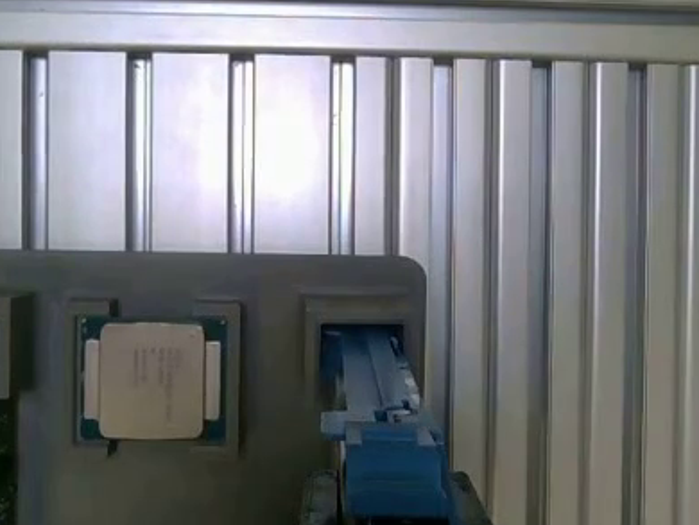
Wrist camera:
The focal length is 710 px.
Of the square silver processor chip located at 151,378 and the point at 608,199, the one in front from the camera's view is the square silver processor chip located at 151,378.
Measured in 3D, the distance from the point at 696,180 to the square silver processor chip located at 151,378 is 9.1 inches.
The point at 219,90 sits 10.7 inches from the camera.
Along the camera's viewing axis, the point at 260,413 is 10.6 inches out.
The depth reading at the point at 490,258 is 11.3 inches.
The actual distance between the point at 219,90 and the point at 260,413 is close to 4.9 inches.
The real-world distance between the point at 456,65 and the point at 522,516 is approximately 7.3 inches.
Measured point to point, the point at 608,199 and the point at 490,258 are 2.2 inches apart.
